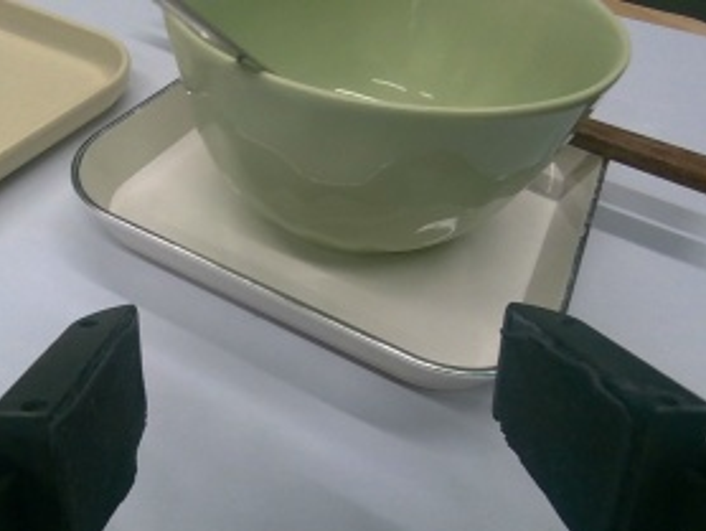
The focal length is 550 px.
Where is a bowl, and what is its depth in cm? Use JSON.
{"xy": [377, 120], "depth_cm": 11.1}
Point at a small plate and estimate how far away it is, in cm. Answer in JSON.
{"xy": [402, 311], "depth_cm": 16.3}
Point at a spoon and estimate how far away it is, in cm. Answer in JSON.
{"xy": [676, 163], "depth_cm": 18.2}
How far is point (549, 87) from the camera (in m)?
0.165
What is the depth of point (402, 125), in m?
0.112
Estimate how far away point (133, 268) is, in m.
0.170
